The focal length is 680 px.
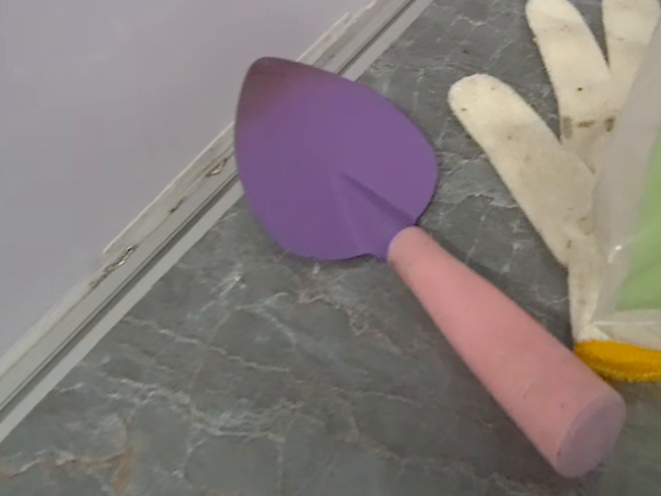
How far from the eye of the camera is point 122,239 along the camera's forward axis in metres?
0.327

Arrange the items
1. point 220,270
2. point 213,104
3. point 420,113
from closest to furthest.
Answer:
point 220,270 < point 420,113 < point 213,104

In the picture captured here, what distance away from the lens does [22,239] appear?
30.6cm

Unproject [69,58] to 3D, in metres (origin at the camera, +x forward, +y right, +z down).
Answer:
(0.298, -0.095, -0.071)

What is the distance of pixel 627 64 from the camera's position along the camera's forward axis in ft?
0.965

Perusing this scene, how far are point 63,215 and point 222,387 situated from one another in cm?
10.8

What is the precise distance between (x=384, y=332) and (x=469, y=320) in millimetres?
41

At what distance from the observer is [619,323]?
0.550 feet

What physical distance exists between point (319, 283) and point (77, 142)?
11.6cm

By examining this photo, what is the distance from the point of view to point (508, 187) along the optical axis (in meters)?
0.269

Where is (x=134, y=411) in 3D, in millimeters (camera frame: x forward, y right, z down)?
(255, -57, 47)

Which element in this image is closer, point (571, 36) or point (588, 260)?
point (588, 260)

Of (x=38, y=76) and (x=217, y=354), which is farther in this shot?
(x=38, y=76)

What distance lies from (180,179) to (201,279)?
0.064 metres

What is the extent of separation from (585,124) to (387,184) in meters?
0.088

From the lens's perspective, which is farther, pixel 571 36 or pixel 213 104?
pixel 213 104

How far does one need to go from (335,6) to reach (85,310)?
0.199 m

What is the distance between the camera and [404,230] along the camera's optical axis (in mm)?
254

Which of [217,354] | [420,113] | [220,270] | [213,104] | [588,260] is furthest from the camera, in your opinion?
[213,104]

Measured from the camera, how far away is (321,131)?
0.971 feet

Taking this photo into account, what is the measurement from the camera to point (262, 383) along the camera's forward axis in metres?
0.249

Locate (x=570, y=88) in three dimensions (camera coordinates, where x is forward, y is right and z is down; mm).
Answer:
(290, 108, -67)

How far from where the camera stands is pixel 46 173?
0.306 m
